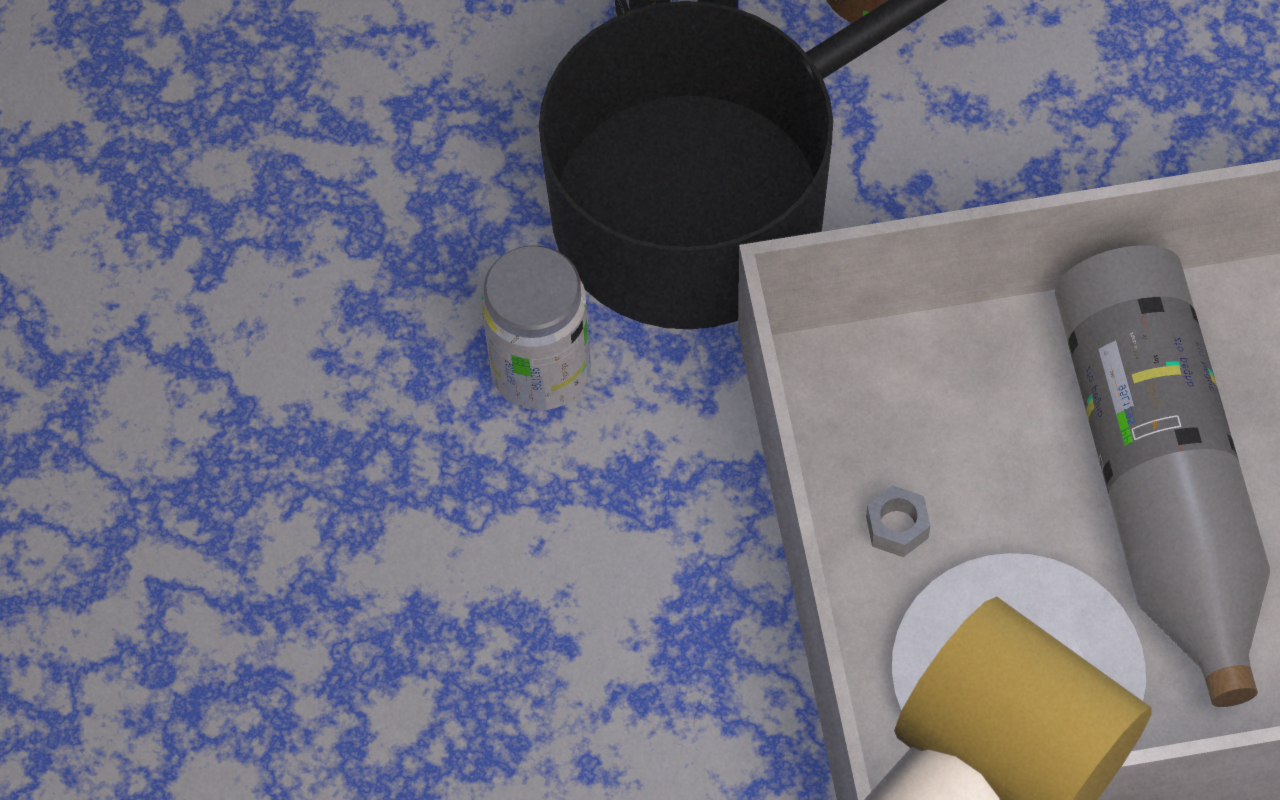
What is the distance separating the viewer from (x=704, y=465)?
2062 millimetres

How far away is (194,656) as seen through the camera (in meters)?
2.01

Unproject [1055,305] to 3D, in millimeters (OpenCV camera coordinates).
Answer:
(290, -66, 2109)

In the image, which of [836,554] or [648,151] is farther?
[648,151]

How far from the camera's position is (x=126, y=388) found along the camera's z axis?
2.10 meters

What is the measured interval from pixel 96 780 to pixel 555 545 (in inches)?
13.36

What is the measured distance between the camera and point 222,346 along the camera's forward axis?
6.930 ft

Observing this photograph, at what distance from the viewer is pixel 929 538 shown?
203.0 cm

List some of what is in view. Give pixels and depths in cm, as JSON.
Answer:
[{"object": "jar", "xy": [536, 327], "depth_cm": 198.0}, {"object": "pot", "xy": [691, 150], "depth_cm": 217.3}]

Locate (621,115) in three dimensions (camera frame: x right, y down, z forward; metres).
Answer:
(-0.013, -0.206, 2.187)

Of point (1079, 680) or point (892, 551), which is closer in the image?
point (1079, 680)

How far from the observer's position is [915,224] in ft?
6.58

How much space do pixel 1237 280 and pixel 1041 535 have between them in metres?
0.24

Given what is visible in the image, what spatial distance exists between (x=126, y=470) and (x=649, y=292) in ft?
1.24

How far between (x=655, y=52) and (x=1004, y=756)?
0.98 metres

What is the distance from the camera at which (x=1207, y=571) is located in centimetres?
192.3

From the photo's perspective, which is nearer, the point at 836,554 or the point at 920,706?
the point at 920,706

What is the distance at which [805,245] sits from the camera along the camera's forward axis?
2001mm
